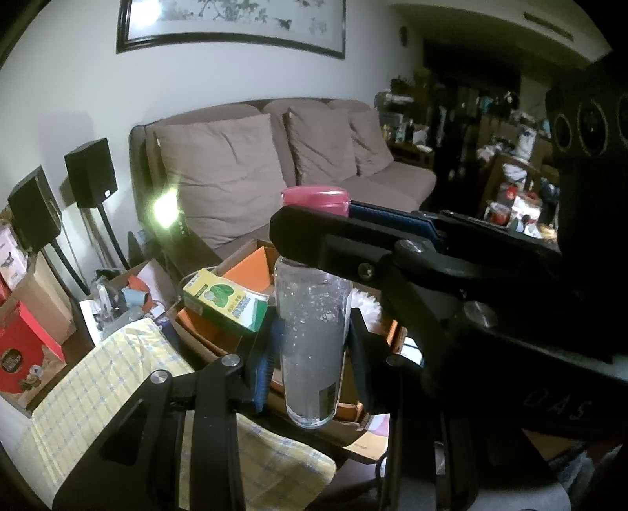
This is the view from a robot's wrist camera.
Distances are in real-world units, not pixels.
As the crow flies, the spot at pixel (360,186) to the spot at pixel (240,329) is 4 feet.
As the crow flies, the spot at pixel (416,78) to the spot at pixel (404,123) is 5 feet.
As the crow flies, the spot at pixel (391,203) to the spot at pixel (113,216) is 5 feet.
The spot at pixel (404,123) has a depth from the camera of 7 feet.
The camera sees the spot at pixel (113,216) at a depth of 3 feet.
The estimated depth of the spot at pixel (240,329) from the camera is 1 foot.
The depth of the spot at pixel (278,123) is 4 feet.
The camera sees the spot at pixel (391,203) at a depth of 4 feet.
